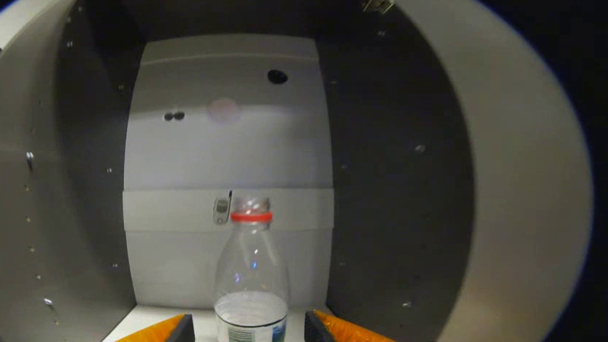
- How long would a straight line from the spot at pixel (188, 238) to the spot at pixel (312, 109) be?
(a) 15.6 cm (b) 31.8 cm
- b
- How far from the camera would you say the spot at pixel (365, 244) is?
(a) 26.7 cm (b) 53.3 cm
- a
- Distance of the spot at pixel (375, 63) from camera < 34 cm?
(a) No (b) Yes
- b
